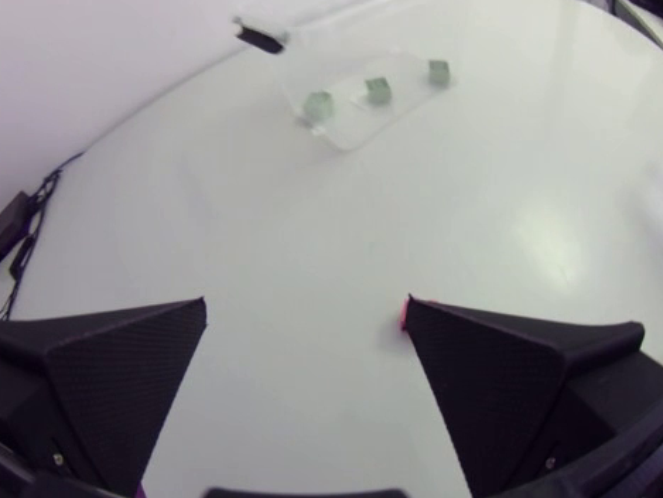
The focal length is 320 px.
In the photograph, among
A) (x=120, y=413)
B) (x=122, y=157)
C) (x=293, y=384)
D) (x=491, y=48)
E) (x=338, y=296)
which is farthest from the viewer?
(x=122, y=157)

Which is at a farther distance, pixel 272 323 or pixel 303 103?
pixel 303 103

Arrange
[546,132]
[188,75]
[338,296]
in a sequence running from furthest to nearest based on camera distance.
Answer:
[188,75], [546,132], [338,296]

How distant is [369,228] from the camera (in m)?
0.328

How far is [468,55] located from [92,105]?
76.5 cm

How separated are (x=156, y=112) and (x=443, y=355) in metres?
0.686

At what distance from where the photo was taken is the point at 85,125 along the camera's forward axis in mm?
531

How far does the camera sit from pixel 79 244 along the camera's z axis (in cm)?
42.2

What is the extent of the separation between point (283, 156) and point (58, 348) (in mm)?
389

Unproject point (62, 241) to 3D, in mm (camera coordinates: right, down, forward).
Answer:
(-493, -3, 440)

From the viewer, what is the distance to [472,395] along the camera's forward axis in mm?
70

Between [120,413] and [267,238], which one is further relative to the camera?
[267,238]

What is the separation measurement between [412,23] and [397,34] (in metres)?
0.025

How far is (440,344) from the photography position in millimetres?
89

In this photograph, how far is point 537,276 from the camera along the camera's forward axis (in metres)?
0.266

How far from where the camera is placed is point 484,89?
1.278 feet

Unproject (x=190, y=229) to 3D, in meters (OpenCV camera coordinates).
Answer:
(-0.179, -0.022, 0.378)

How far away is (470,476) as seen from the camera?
0.211 feet

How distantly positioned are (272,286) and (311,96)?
223 millimetres

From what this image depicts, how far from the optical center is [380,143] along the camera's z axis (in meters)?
0.378

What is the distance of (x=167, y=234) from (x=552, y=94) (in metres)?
0.602

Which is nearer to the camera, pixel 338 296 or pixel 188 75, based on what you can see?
pixel 338 296

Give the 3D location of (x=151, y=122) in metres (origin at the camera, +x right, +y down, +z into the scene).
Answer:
(-0.359, -0.251, 0.534)
